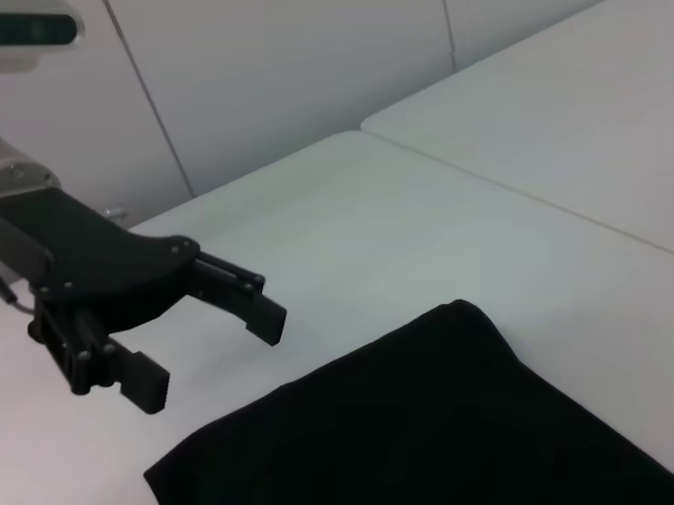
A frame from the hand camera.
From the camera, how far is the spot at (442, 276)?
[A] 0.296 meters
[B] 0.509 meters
[B]
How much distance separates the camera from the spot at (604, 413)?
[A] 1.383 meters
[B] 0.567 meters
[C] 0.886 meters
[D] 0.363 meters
[D]
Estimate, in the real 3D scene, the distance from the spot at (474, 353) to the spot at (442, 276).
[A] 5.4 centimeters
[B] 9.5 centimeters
[B]
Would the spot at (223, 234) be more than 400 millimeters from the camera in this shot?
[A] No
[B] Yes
[B]
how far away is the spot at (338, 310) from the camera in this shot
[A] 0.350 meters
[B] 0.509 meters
[B]
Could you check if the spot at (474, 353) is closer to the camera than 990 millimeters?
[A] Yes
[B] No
[A]
